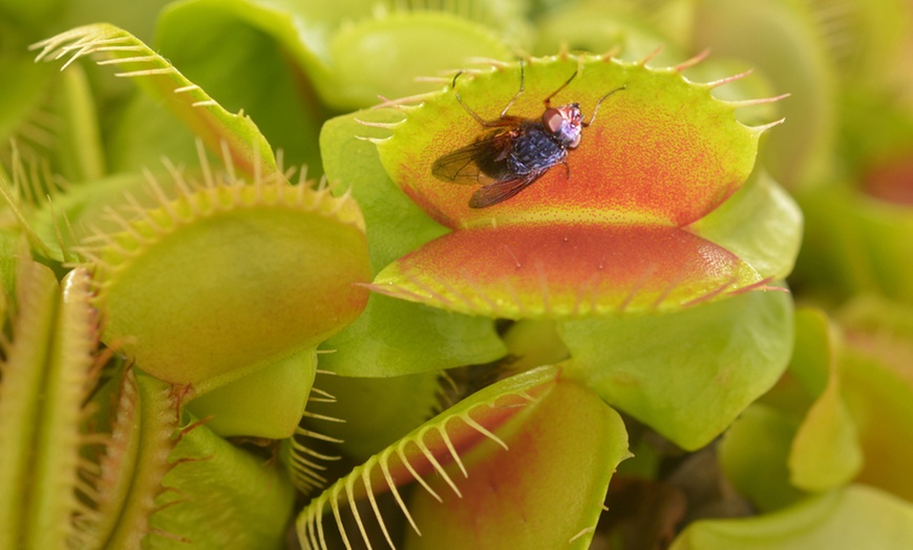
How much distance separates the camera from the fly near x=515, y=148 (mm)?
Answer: 70 mm
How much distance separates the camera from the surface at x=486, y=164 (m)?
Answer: 0.070 m
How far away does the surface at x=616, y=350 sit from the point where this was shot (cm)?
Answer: 7.3 cm
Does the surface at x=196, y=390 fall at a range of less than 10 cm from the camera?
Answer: Yes
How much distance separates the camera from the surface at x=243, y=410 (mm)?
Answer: 68 mm
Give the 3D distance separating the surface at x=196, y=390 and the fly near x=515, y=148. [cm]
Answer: 2.0 cm
